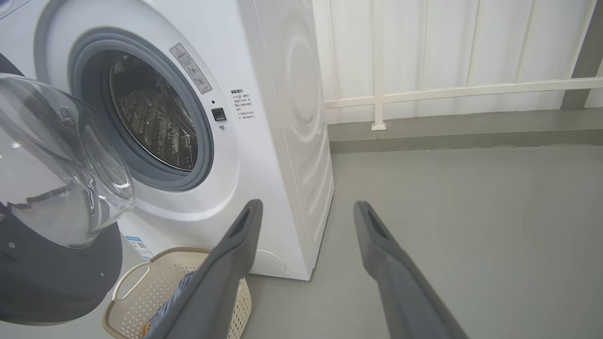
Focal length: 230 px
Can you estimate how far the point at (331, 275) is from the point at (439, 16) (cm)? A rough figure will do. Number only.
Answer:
112
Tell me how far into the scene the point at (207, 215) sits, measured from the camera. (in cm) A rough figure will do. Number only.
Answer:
55
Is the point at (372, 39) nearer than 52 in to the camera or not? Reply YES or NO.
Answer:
YES
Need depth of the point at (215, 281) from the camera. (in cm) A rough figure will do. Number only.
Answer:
7
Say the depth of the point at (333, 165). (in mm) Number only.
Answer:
1137
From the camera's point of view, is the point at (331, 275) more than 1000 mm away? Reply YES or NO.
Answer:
NO
